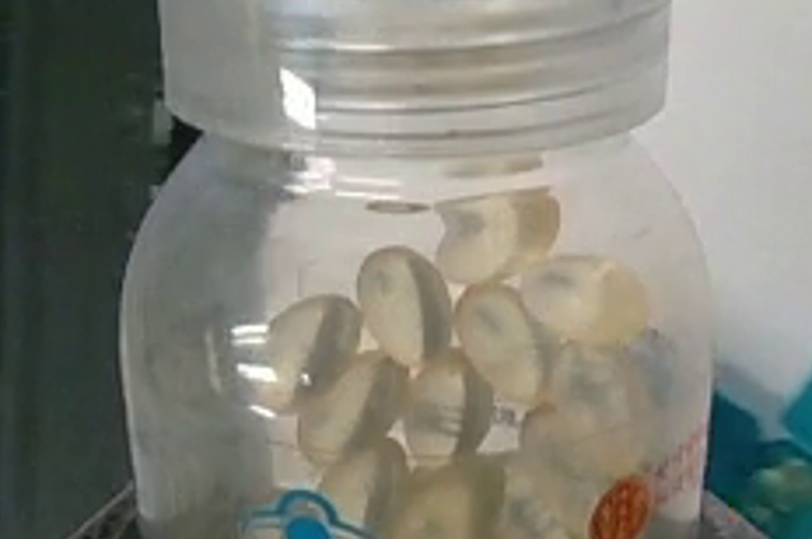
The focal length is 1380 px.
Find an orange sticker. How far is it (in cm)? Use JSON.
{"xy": [617, 519], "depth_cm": 10.6}
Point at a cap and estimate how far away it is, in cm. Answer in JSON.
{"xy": [414, 19], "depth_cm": 8.9}
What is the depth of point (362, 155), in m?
0.093
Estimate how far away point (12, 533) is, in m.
0.449
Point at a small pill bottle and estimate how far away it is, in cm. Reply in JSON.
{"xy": [414, 285], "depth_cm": 9.6}
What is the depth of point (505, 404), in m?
0.099
